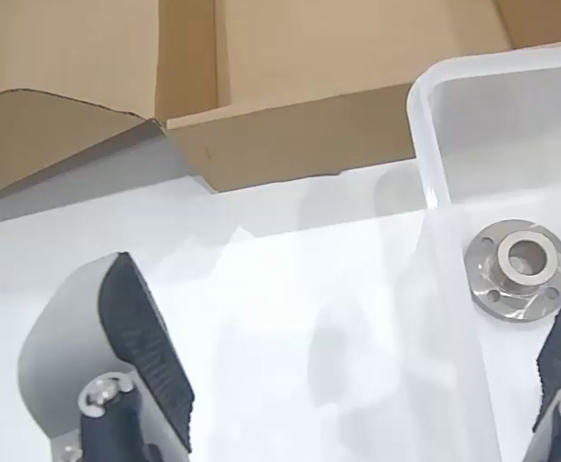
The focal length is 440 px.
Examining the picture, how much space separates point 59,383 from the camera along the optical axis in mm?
87

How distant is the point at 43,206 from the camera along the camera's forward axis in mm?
329

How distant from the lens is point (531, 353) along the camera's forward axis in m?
0.206

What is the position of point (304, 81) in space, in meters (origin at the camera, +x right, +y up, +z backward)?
(0.017, 0.103, -0.310)

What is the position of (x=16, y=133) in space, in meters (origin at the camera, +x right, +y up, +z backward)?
(-0.130, 0.048, -0.229)

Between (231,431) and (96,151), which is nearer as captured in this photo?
(231,431)

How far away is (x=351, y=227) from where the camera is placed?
0.852 feet

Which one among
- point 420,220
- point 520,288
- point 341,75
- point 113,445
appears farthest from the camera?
point 341,75

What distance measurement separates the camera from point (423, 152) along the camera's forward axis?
159 mm

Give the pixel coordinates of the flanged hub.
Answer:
[520, 270]

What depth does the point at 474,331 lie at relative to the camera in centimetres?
13.9

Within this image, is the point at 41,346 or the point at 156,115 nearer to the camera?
the point at 41,346

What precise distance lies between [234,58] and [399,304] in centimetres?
22.5

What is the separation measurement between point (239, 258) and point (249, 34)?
184mm

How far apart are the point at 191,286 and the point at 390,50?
0.675ft

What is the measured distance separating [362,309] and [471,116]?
113 millimetres

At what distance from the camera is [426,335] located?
0.220 meters

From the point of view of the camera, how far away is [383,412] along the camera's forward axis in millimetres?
212
